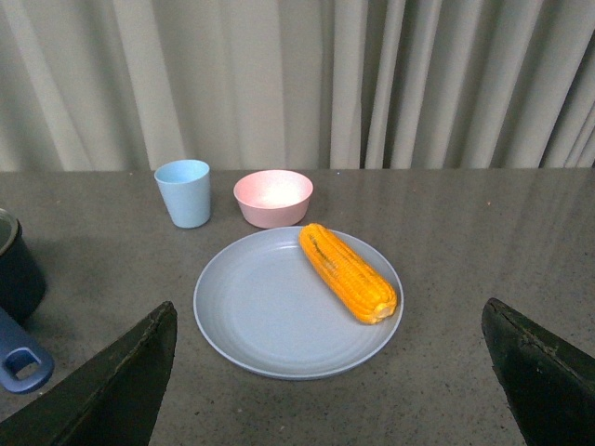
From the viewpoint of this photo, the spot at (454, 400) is 32.6 centimetres away.
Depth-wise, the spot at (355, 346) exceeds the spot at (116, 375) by 29.3 centimetres.
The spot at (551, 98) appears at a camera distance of 63.0 centimetres.
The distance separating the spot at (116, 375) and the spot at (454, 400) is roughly 33.3 centimetres.
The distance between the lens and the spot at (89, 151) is 71.0 centimetres.
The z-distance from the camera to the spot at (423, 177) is 70.8 centimetres.
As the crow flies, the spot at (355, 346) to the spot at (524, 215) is 40.4 centimetres.
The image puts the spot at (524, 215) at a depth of 58.8 centimetres.
